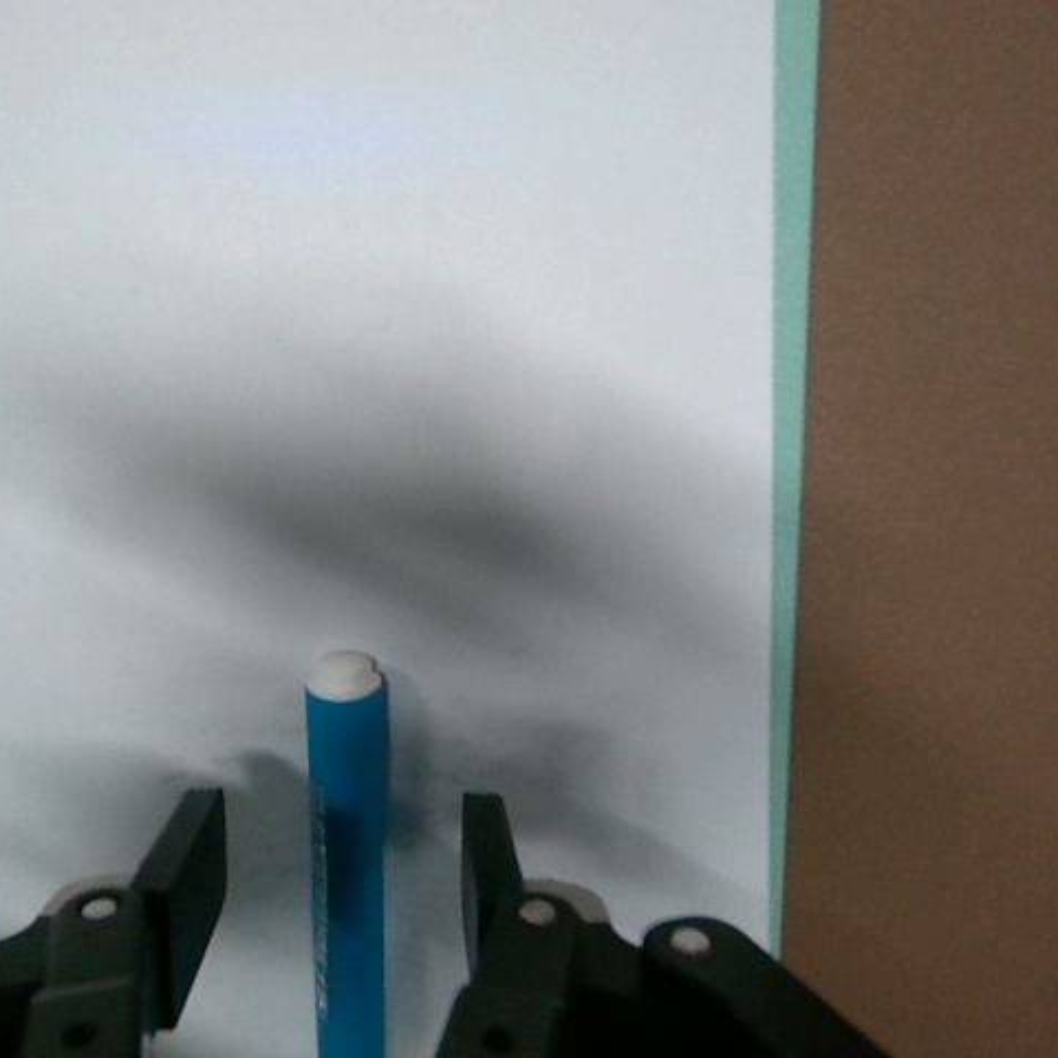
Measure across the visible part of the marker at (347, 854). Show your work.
True span ≈ 1.4 cm
Opposite edges: (314, 854), (382, 854)
Span in pixels = 382 − 314 = 68 px
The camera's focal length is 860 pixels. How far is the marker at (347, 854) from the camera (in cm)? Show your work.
Depth = focal length × true span / span in pixels = 860 × 1.4 / 68 = 17.7 cm
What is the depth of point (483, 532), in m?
0.173
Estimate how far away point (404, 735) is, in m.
0.181
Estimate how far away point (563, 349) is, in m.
0.166
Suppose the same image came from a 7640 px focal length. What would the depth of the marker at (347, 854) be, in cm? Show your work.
Depth = focal length × true span / span in pixels = 7640 × 1.4 / 68 = 157.3 cm
